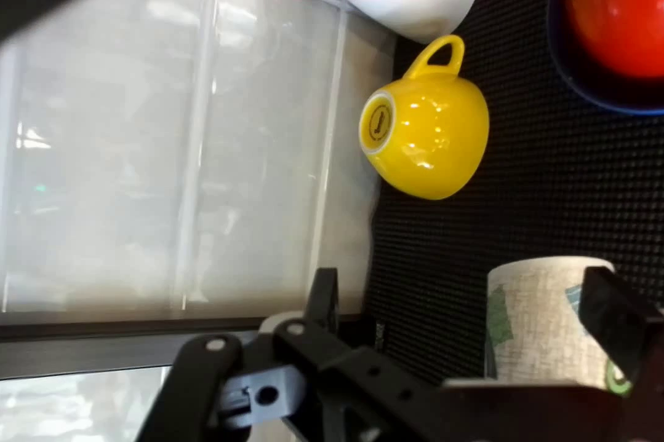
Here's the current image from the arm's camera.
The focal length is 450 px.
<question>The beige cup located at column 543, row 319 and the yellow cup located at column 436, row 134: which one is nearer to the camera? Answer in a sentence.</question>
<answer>Comparing the beige cup located at column 543, row 319 with the yellow cup located at column 436, row 134, the nearer to the camera is the beige cup.</answer>
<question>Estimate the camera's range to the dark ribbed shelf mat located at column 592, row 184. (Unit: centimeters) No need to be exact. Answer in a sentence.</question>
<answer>In this image, the depth of the dark ribbed shelf mat located at column 592, row 184 is roughly 24 centimeters.</answer>
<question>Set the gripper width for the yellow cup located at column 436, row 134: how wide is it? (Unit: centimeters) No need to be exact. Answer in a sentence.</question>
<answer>A grasp on the yellow cup located at column 436, row 134 requires a jaw opening of about 9 centimeters.</answer>
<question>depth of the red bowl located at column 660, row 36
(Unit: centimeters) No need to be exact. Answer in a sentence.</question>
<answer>The red bowl located at column 660, row 36 appears at a camera distance of 18 centimeters.</answer>
